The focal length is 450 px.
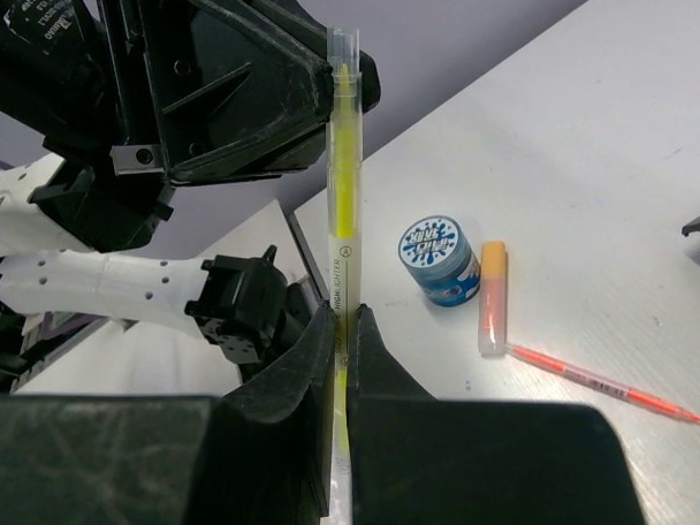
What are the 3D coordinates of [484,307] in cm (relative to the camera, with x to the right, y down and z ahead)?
(12.5, 4.2, 41.8)

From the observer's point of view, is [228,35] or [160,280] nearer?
[228,35]

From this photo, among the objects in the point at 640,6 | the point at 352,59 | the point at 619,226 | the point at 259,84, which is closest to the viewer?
the point at 352,59

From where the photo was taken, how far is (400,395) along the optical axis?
0.254 ft

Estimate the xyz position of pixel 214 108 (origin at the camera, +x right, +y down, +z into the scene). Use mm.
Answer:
(-48, -54, 159)

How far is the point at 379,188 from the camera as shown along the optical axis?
619mm

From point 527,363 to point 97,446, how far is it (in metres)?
0.40

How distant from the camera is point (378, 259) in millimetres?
543

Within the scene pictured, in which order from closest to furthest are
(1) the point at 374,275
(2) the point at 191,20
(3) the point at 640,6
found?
(2) the point at 191,20
(1) the point at 374,275
(3) the point at 640,6

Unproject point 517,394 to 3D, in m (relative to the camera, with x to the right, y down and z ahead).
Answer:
(0.139, 0.110, 0.371)

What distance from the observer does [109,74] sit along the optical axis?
22.9 cm

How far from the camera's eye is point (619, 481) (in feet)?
0.10

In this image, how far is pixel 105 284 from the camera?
16.25 inches

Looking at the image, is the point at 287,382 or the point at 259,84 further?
the point at 259,84

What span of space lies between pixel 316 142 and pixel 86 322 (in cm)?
81.4

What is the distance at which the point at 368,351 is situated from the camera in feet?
0.34

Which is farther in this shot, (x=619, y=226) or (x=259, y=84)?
(x=619, y=226)

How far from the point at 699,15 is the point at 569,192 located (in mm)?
283

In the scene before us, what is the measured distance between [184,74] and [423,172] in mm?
459

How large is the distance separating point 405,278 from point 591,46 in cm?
39.4

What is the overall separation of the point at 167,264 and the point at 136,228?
14.6 cm

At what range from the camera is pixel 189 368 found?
596mm

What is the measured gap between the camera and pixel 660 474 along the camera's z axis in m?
0.29
